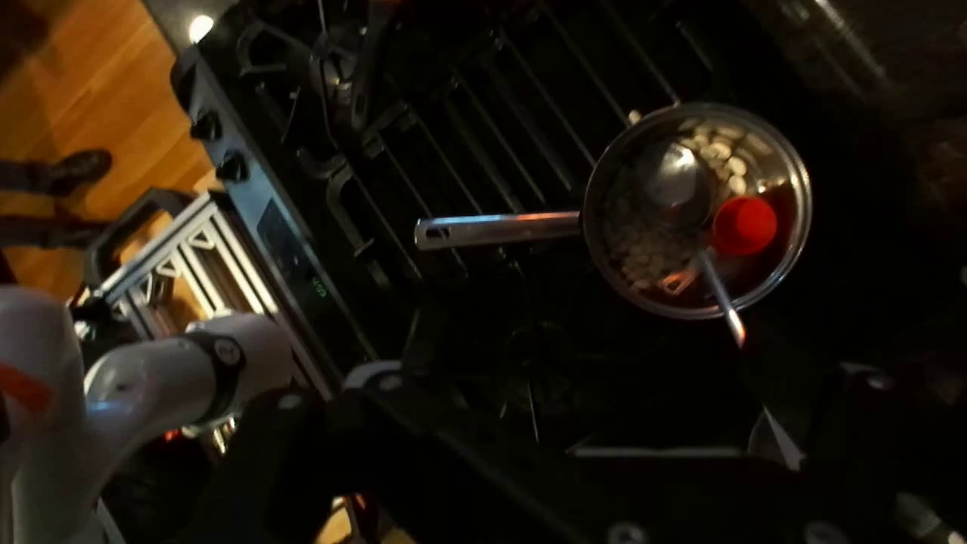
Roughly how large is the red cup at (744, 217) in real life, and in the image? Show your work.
True size ≈ 5.3 cm
Edge pixels: (744, 196), (744, 255)
Apparent size = 255 − 196 = 59 px
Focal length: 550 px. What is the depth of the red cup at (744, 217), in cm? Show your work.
Distance = focal length × true size / apparent size = 550 × 5.3 / 59 = 49.4 cm
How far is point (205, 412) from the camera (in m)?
0.711
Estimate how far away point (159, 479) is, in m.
0.791
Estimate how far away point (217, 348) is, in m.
0.733
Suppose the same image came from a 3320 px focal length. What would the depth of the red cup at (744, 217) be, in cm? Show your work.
Distance = focal length × true size / apparent size = 3320 × 5.3 / 59 = 298.2 cm
